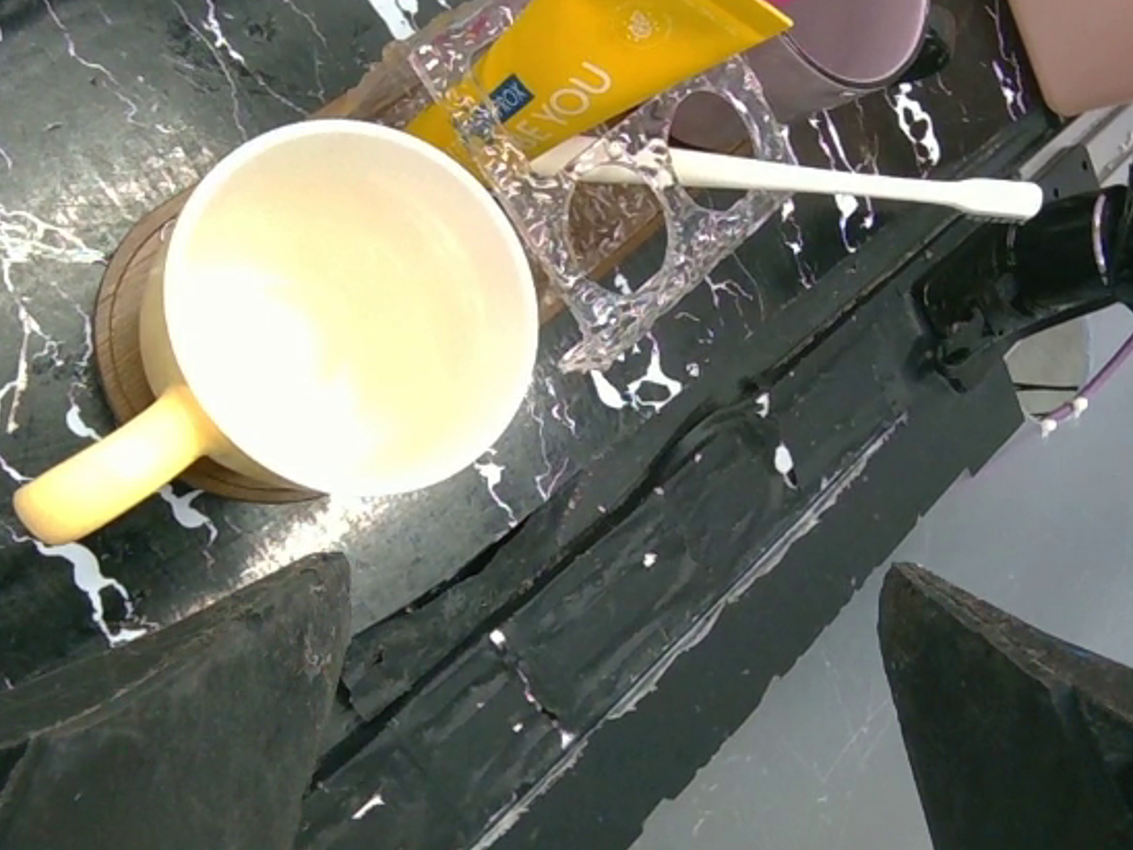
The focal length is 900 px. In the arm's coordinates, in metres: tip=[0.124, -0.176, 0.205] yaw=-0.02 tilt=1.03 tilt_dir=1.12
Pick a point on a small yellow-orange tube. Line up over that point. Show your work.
Small yellow-orange tube: pixel (625, 27)
Spot straight below the gripper: (294, 524)
Error right in the picture ~ 0.028 m
Error up in the picture ~ 0.116 m
Picture right, in the arm's axes = (cos(yaw), sin(yaw)) = (cos(-0.02), sin(-0.02)) = (1.000, -0.020)
Picture up, in the arm's axes = (-sin(yaw), cos(yaw)) = (0.020, 1.000)
Move = error right * picture right + error up * picture up = 0.028 * (1.000, -0.020) + 0.116 * (0.020, 1.000) = (0.030, 0.115) m
New position = tip + move = (0.124, -0.176) + (0.030, 0.115) = (0.154, -0.061) m
Length of the move = sqrt(0.030**2 + 0.115**2) = 0.119 m
Lined up before moving (within 0.02 m)? 0.119 >= 0.02, so no
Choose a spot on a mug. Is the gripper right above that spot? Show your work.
Mug: pixel (340, 300)
Spot straight below the gripper: (294, 524)
Error right in the picture ~ -0.022 m, ignoring height (the point only appears right of the landing spot because of the viewpoint)
Error up in the picture ~ 0.055 m
Picture right, in the arm's axes = (cos(yaw), sin(yaw)) = (cos(-0.02), sin(-0.02)) = (1.000, -0.020)
Picture up, in the arm's axes = (-sin(yaw), cos(yaw)) = (0.020, 1.000)
Move = error right * picture right + error up * picture up = -0.022 * (1.000, -0.020) + 0.055 * (0.020, 1.000) = (-0.021, 0.055) m
New position = tip + move = (0.124, -0.176) + (-0.021, 0.055) = (0.103, -0.121) m
Length of the move = sqrt((-0.021)**2 + 0.055**2) = 0.059 m
Lined up (within 0.02 m)? 0.059 >= 0.02, so no
